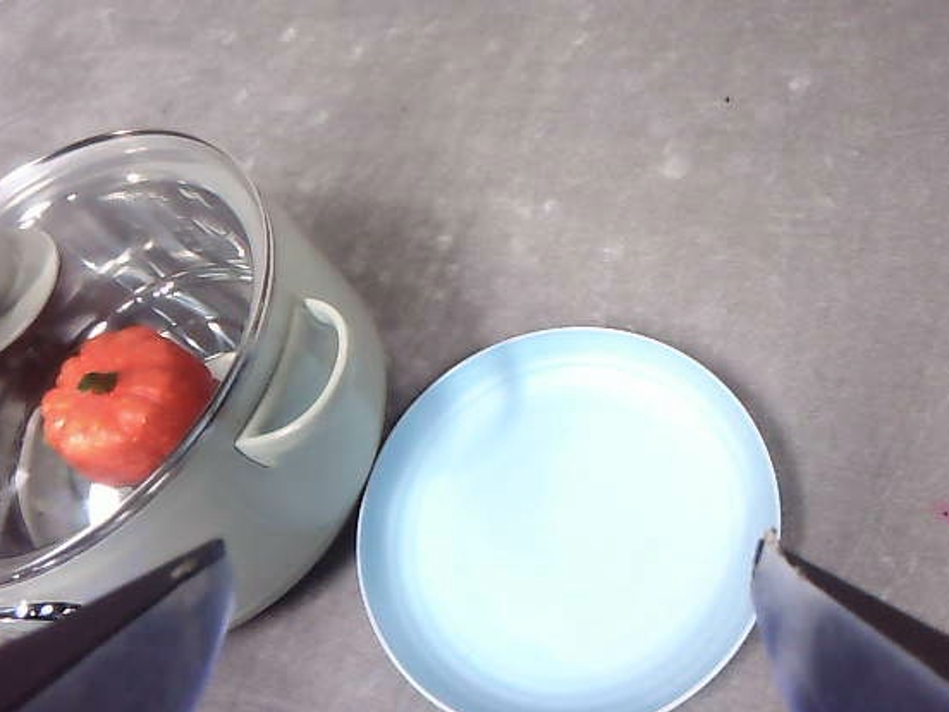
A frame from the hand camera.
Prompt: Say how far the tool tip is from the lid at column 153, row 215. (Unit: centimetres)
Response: I estimate 35.7 cm.

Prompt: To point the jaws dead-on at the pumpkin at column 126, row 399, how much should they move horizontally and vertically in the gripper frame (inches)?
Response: The sideways and vertical offset from the gripper's axis to the pumpkin at column 126, row 399 is 6.7 in to the left and 2.1 in down.

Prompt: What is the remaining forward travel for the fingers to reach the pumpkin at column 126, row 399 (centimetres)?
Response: 22.6 cm ahead.

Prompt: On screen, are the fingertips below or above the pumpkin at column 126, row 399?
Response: In the image, the fingertips are below the pumpkin at column 126, row 399.

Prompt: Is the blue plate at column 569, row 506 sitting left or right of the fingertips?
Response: Going by the photo, right.

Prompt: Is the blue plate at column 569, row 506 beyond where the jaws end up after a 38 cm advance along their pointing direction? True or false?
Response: False.

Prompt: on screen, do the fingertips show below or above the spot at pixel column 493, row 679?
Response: The fingertips appear above the spot at pixel column 493, row 679 in the image.

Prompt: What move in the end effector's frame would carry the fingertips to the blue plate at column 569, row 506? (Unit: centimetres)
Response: It's 3.9 cm to the right, 11.1 cm down and 22.6 cm forward in the gripper's frame.

